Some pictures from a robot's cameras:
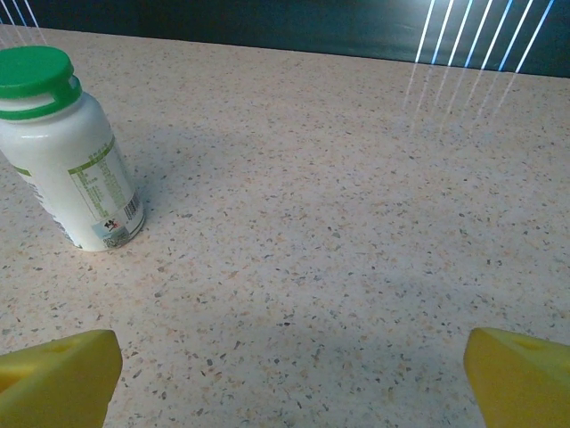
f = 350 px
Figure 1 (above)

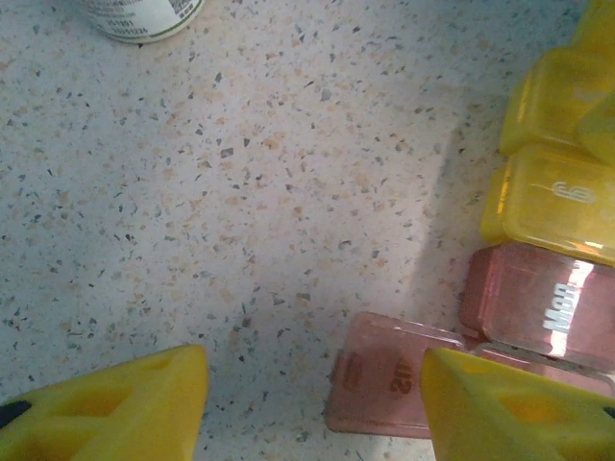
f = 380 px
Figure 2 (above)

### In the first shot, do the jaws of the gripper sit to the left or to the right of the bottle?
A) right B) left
A

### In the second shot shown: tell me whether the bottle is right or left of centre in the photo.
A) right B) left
B

